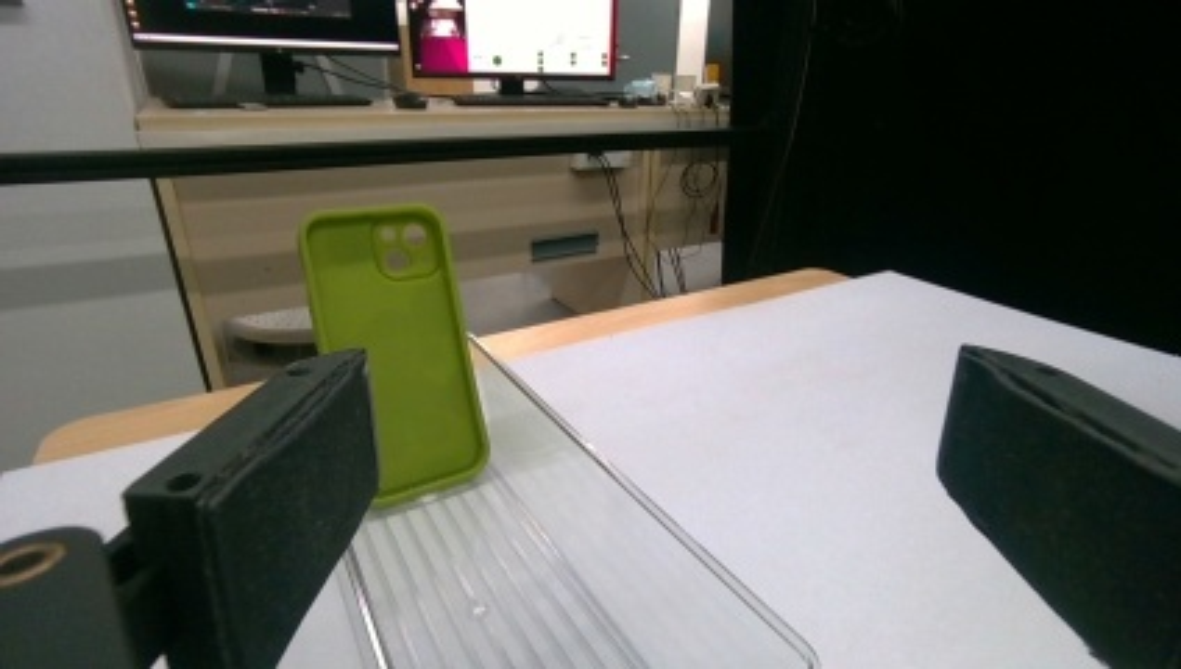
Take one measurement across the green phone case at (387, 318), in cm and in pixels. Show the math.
Actual size ~ 15.5 cm
Opposite edges: (366, 209), (422, 493)
Size in the image = sqrt((422 - 366)**2 + (493 - 209)**2) = 289 px
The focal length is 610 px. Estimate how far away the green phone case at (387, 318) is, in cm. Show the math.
Distance = focal length * actual size / size in the image = 610 * 15.5 / 289 = 32.7 cm
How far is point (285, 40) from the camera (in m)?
1.525
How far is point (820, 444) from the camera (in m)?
0.381
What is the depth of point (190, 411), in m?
0.438
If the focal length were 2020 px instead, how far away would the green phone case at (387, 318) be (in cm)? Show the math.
Distance = focal length * actual size / size in the image = 2020 * 15.5 / 289 = 108.3 cm
